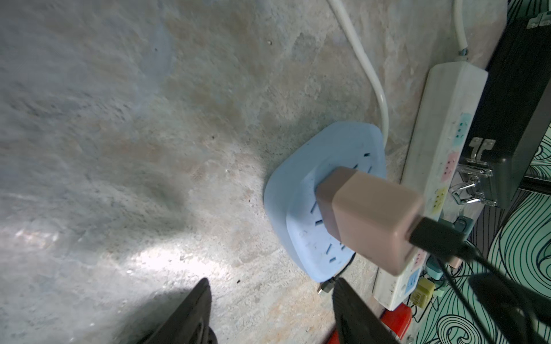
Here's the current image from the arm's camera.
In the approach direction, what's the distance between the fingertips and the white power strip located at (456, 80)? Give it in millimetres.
144 millimetres.

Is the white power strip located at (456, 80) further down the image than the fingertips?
No.

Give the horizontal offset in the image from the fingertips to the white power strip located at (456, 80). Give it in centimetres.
18.0 centimetres right.

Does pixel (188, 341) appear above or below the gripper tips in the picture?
Below.

